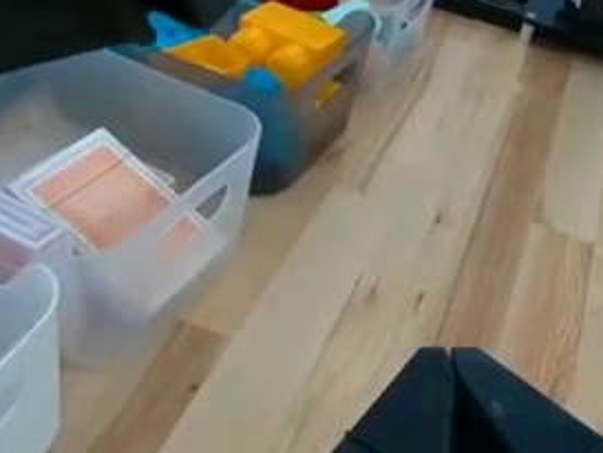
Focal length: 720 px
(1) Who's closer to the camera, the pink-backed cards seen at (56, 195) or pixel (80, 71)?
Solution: the pink-backed cards seen at (56, 195)
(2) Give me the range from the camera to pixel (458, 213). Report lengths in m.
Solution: 0.466 m
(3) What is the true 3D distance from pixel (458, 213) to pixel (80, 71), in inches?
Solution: 9.9 in
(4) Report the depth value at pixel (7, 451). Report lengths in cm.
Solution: 28.6 cm
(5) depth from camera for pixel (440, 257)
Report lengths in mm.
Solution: 433 mm
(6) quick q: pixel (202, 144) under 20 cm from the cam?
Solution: no
